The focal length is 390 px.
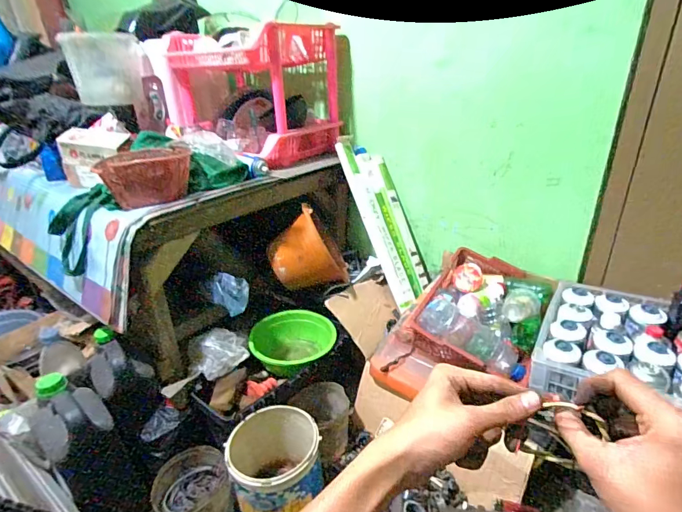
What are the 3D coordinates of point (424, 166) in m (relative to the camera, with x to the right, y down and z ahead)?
(0.239, -0.254, 1.127)

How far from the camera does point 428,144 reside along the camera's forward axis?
3.602 feet

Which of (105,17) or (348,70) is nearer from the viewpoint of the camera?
(348,70)

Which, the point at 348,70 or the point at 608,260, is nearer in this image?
the point at 608,260

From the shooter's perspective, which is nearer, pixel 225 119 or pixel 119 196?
pixel 119 196

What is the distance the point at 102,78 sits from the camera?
3.588ft

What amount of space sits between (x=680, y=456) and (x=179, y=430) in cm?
84.6

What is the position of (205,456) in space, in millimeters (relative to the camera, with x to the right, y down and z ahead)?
(-291, 429, 844)

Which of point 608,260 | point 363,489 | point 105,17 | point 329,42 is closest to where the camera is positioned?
point 363,489

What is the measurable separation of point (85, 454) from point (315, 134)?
0.923m

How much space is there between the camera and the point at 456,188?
108.8cm

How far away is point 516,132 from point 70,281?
3.561ft

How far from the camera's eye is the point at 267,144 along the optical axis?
1.029 m

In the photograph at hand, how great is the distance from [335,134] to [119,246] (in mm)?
678

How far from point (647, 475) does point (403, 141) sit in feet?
3.264

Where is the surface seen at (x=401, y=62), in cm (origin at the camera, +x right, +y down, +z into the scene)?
(16.1, -51.8, 105.9)

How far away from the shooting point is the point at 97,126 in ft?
3.268

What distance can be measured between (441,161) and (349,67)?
37.8 cm

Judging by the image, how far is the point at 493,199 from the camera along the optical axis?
1.031m

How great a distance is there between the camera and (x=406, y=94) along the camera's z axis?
108.7 cm

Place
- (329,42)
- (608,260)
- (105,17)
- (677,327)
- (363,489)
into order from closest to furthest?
1. (363,489)
2. (677,327)
3. (608,260)
4. (329,42)
5. (105,17)

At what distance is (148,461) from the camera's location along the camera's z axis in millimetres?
799

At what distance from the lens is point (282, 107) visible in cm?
102.2
